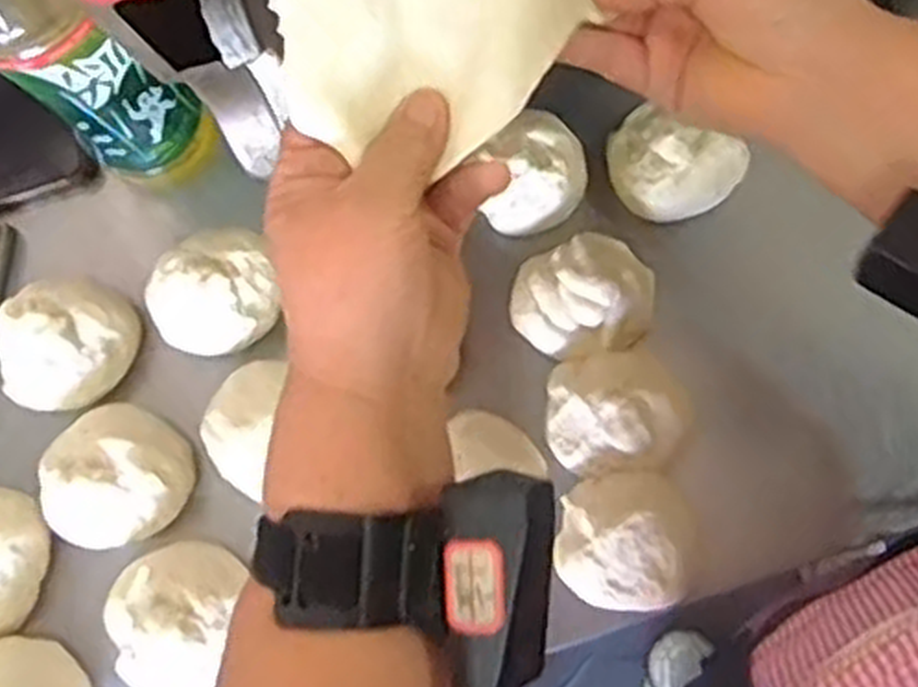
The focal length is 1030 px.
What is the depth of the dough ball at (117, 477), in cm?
53.1
